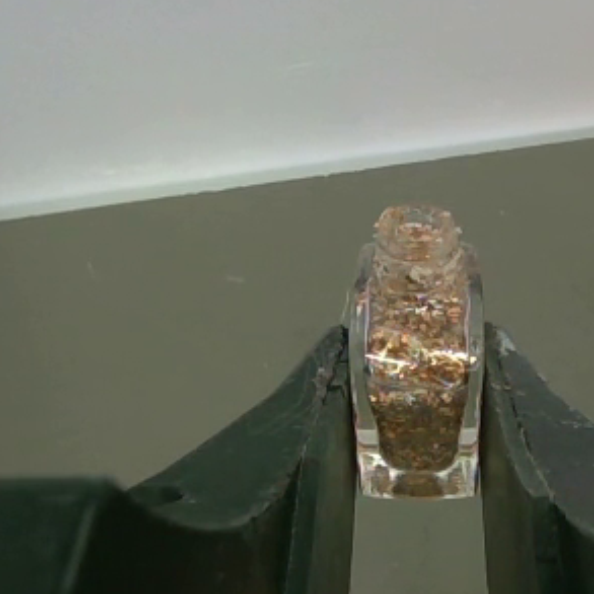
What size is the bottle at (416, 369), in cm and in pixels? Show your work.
Physical size ≈ 4.6 cm
Opposite edges: (416, 207), (416, 495)
Apparent size = 495 − 207 = 288 px
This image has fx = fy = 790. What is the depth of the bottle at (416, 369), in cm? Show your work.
Depth = focal length × physical size / apparent size = 790 × 4.6 / 288 = 12.6 cm
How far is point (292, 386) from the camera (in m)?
0.12
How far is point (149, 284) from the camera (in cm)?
47.9
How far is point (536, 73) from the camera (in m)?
0.65
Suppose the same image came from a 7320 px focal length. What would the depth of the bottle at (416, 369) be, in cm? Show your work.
Depth = focal length × physical size / apparent size = 7320 × 4.6 / 288 = 116.9 cm
